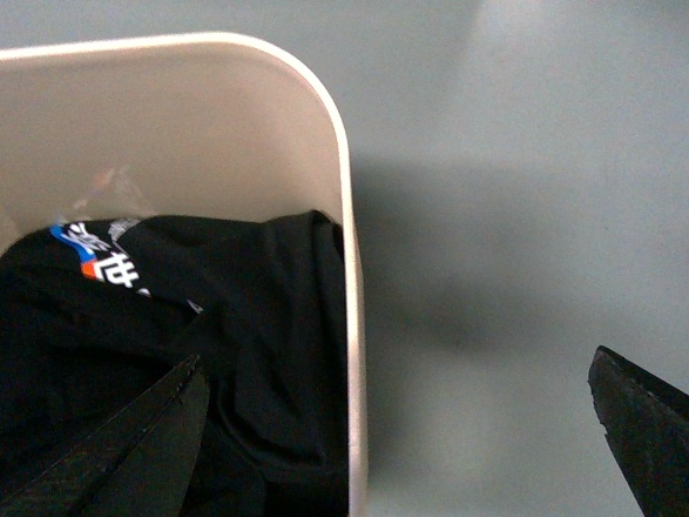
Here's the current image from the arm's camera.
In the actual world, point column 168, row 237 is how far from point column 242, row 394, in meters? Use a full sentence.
The distance from point column 168, row 237 to point column 242, row 394 is 0.12 m.
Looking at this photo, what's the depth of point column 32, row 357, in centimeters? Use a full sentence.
In camera coordinates, point column 32, row 357 has a depth of 33 cm.
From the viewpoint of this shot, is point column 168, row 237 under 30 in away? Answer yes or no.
yes
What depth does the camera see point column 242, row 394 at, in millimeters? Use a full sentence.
Point column 242, row 394 sits 287 mm from the camera.
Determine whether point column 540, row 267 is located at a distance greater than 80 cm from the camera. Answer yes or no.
no
